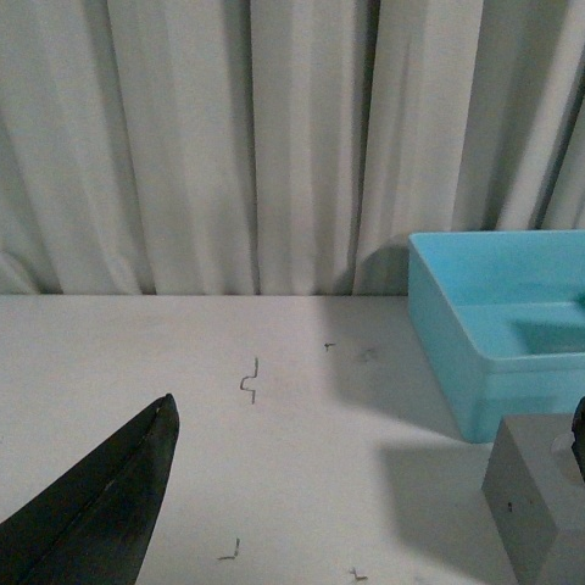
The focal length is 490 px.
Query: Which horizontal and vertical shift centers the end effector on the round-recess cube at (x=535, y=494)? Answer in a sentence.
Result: Aiming the tool tip at the round-recess cube at (x=535, y=494) without moving forward requires 12.3 cm to the right and 18.2 cm down.
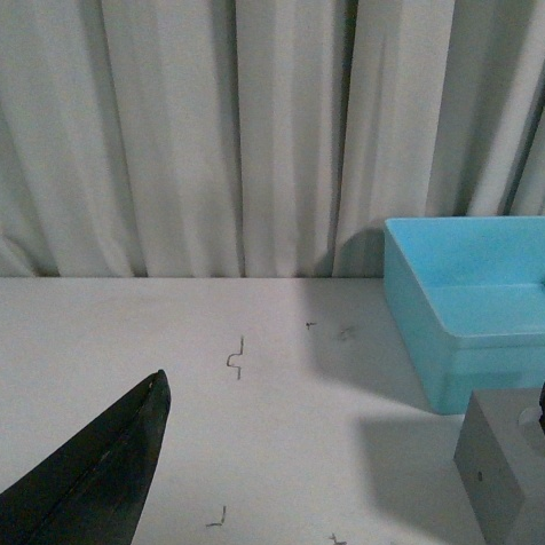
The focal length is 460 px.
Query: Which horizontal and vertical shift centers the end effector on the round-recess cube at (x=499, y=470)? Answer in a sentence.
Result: Aiming the tool tip at the round-recess cube at (x=499, y=470) without moving forward requires 12.2 cm to the right and 19.1 cm down.
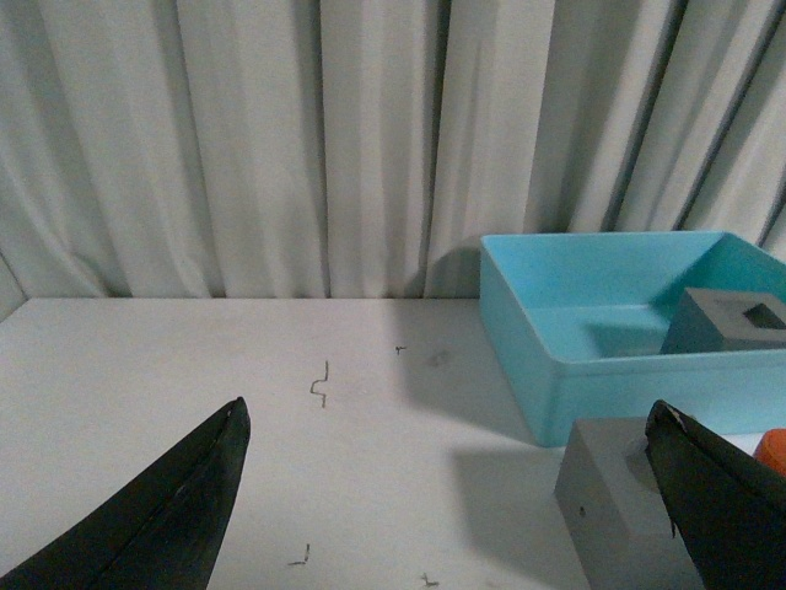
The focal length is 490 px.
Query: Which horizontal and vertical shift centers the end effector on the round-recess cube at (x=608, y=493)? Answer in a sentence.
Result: Aiming the tool tip at the round-recess cube at (x=608, y=493) without moving forward requires 12.2 cm to the right and 17.9 cm down.
